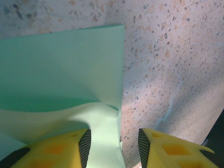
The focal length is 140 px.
Operator: Please estimate the fingertips' distance from the paper @ 62,69. (Unit: cm) Round it.
Robot: Around 6cm, I'd say.
